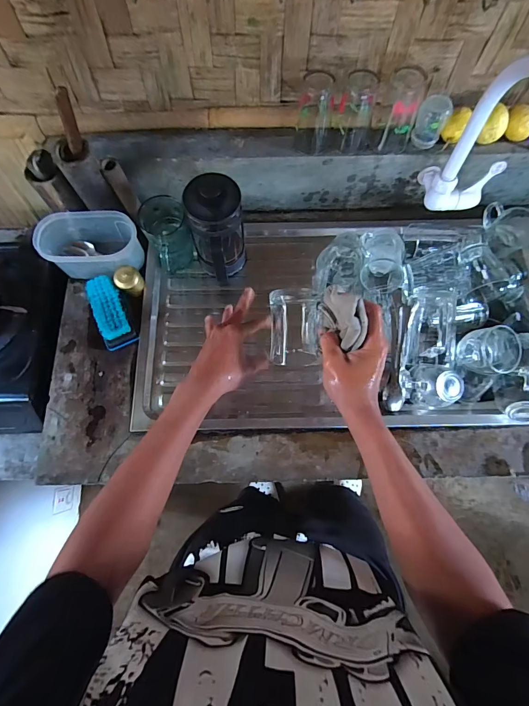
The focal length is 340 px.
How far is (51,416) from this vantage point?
0.582 metres

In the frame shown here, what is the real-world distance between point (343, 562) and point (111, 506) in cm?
25.0

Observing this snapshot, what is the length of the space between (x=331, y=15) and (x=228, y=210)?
30.2cm

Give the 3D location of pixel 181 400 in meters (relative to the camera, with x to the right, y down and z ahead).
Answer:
(-0.101, 0.057, 0.417)

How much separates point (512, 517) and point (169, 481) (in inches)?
60.46

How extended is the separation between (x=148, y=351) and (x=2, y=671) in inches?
17.04

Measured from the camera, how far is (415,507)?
0.363m

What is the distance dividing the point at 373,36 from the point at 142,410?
673 mm

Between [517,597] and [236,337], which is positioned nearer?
[236,337]

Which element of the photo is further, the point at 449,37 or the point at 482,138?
the point at 482,138

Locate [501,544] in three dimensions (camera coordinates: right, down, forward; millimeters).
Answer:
(922, 746, 1346)

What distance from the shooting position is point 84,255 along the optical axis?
0.656 meters

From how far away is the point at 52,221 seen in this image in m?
0.610

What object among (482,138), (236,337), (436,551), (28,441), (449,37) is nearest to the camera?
(436,551)

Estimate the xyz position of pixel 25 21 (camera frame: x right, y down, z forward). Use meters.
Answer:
(-0.326, -0.451, 0.469)

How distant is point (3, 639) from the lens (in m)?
0.269

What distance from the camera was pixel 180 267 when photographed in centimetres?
63.8

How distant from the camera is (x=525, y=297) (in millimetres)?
642

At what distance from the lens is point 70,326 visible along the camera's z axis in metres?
0.628

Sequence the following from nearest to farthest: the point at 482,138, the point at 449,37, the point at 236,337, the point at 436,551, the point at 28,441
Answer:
the point at 436,551 → the point at 236,337 → the point at 449,37 → the point at 482,138 → the point at 28,441

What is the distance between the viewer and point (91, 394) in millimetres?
595

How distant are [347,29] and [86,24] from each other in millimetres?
368

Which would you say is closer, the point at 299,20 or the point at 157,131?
the point at 299,20
